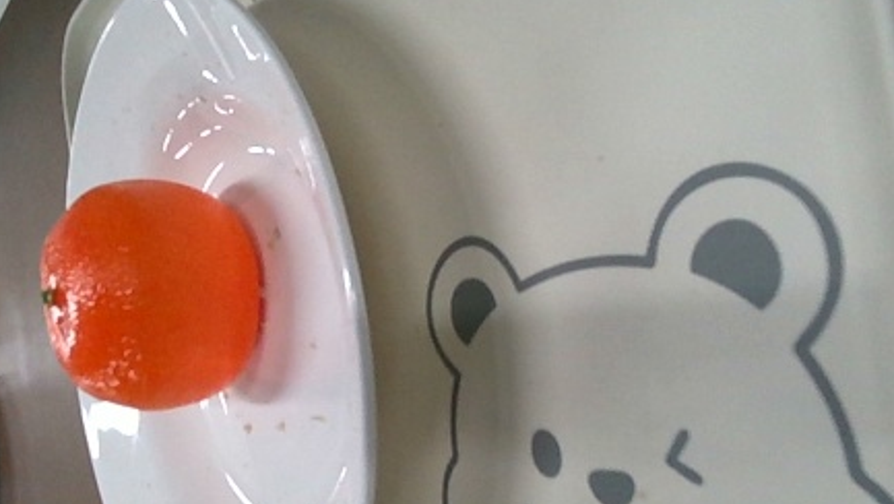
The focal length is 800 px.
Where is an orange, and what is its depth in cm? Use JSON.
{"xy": [151, 261], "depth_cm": 23.7}
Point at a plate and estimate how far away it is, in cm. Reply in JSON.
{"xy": [193, 100], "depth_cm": 27.0}
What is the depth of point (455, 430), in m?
0.20
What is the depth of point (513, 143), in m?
0.18
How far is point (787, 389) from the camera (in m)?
0.13
